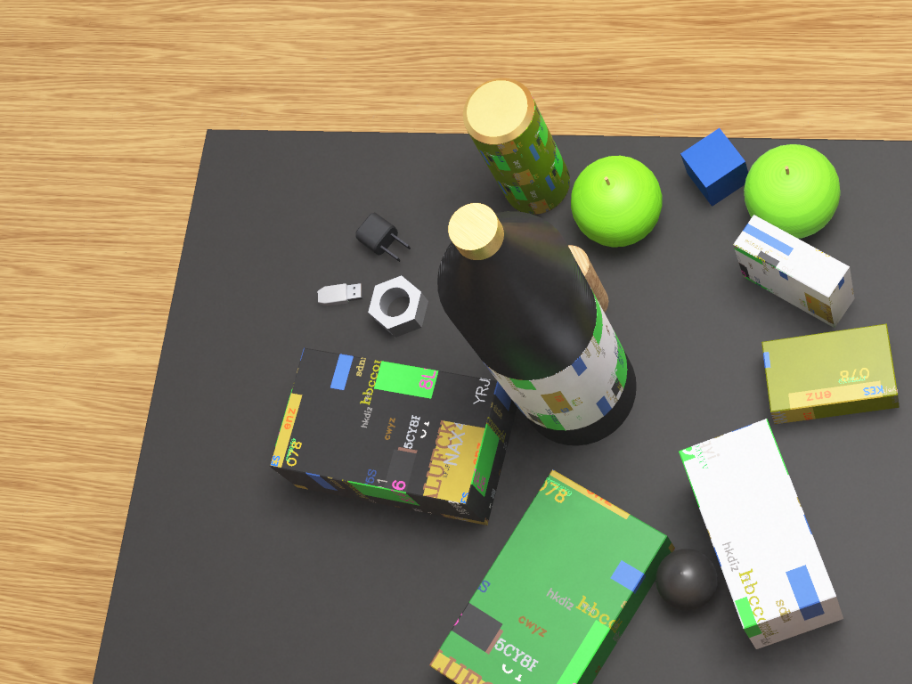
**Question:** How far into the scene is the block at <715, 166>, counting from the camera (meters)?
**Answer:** 1.30 m

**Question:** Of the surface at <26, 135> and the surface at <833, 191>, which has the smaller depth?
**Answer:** the surface at <833, 191>

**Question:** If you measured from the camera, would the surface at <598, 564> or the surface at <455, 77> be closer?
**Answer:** the surface at <598, 564>

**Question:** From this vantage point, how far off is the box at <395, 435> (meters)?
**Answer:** 1.27 m

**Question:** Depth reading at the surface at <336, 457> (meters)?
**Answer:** 1.28 m

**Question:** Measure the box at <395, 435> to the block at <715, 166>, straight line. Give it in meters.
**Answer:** 0.31 m

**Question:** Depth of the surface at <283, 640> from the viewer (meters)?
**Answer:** 1.31 m

